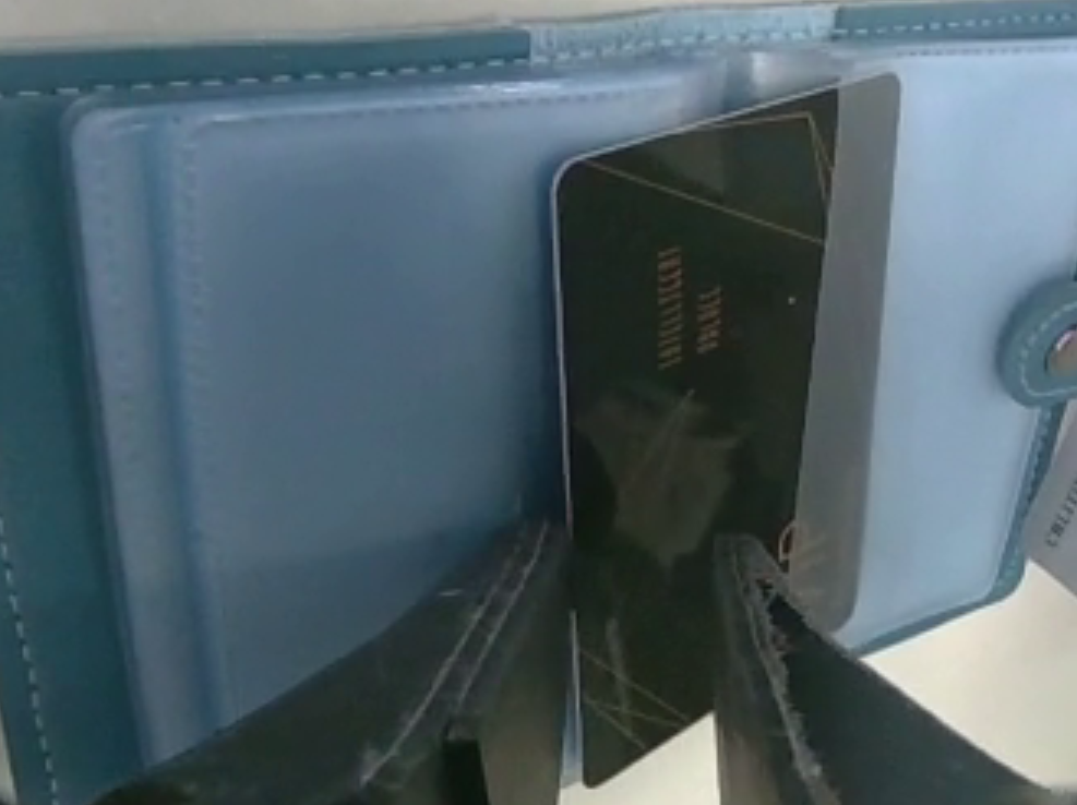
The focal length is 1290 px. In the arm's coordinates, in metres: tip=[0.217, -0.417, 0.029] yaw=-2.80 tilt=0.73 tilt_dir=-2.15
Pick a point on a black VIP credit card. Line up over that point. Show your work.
Black VIP credit card: at (692, 233)
Going straight down, the gripper lands at: (604, 523)
Gap right in the image ≈ 0.012 m
Gap up in the image ≈ 0.034 m
Image right, in the arm's axes = (cos(yaw), sin(yaw)) = (cos(-2.80), sin(-2.80)) = (-0.942, -0.335)
Image up, in the arm's axes = (-sin(yaw), cos(yaw)) = (0.335, -0.942)
Move = gap right × image right + gap up × image up = 0.012 × (-0.942, -0.335) + 0.034 × (0.335, -0.942) = (0.000, -0.036) m
Goal = tip + move = (0.217, -0.417) + (0.000, -0.036) = (0.217, -0.453) m
Distance to move = √(0.000² + (-0.036)²) = 0.036 m
Lined up already (within 0.02 m)? 0.036 ≥ 0.02, so no
